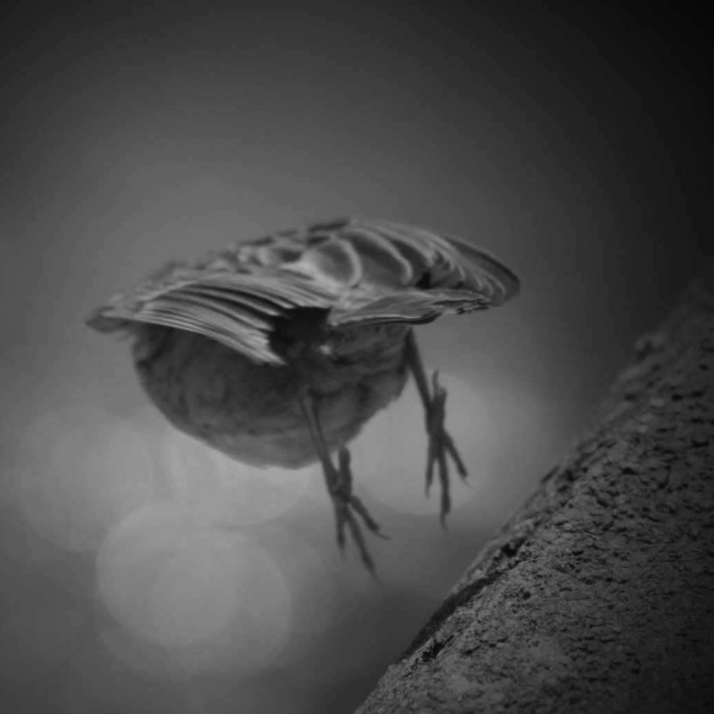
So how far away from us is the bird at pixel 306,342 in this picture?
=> Roughly 17.3cm from the viewpoint.
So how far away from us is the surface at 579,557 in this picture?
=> Roughly 13.6cm from the viewpoint.
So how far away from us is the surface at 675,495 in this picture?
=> Roughly 14.0cm from the viewpoint.
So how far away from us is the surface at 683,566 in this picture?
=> Roughly 12.9cm from the viewpoint.
